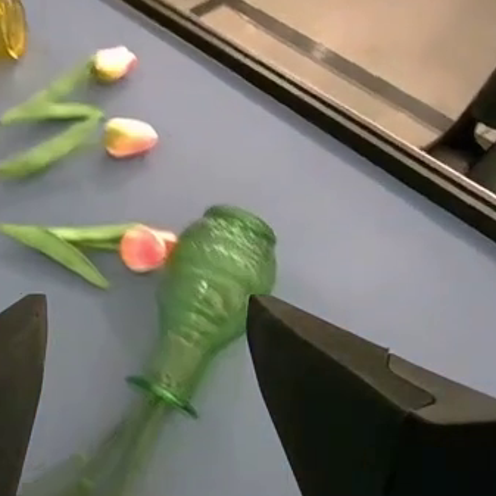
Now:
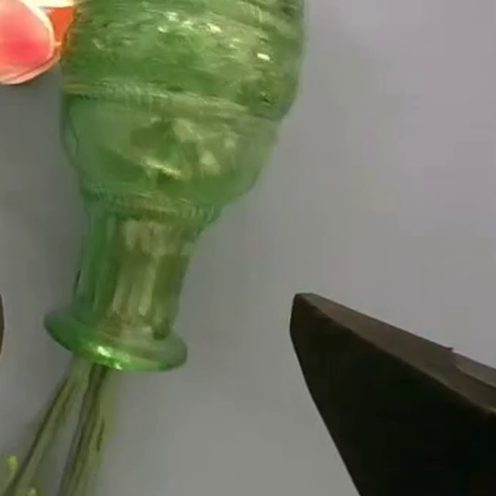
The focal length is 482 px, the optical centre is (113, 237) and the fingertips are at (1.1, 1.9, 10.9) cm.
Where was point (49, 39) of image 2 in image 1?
[162, 252]
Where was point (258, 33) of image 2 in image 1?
[253, 262]
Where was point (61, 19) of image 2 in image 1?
[169, 245]
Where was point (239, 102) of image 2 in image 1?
[241, 286]
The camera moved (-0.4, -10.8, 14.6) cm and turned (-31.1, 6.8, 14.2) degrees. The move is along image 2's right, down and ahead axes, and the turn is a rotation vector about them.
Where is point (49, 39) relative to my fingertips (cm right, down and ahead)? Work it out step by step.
Same point in image 1: (162, 252)
Lens distortion: small
With the camera's turn undone = (162, 252) rotated by (31.1, -6.8, -14.2) degrees = (73, -38)
Shift in y = -38 - 39 = -77 px
Pixels from centre = -38 - 237 = -275 px
Depth = (focal length × move down - pixels from centre × move ahead) / shift = (482 × (-10.8) - (-275) × 14.6) / (-77) = (-5205.6 - (-4015)) / (-77) = -1190.6 / (-77) = 15.5 cm
Right of the camera = (x - centre x) × depth / focal length = (49 - 113) × 15.5 / 482 = -2.1 cm
Down from the camera = (y - centre y) × depth / focal length = (39 - 237) × 15.5 / 482 = -6.4 cm
From the fingertips = (right, down, depth) - fingertips = (-2.1, -6.4, 15.5) - (1.1, 1.9, 10.9) = (-3.2, -8.3, 4.6) cm
Between the fingers? no
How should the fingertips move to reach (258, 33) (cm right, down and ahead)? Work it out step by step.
Same point in image 1: (253, 262)
Lens distortion: small
With the camera's turn undone = (253, 262) rotated by (31.1, -6.8, -14.2) degrees = (174, -49)
Shift in x = 174 - 258 = -84 px
Pixels from centre = 174 - 113 = 61 px
Depth = (focal length × move right - pixels from centre × move ahead) / shift = (482 × (-0.4) - 61 × 14.6) / (-84) = (-192.8 - 890.6) / (-84) = -1083.4 / (-84) = 12.9 cm
Right of the camera = (x - centre x) × depth / focal length = (258 - 113) × 12.9 / 482 = 3.9 cm
Down from the camera = (y - centre y) × depth / focal length = (33 - 237) × 12.9 / 482 = -5.5 cm
From the fingertips = (right, down, depth) - fingertips = (3.9, -5.5, 12.9) - (1.1, 1.9, 10.9) = (2.8, -7.4, 2.0) cm
Between the fingers? no
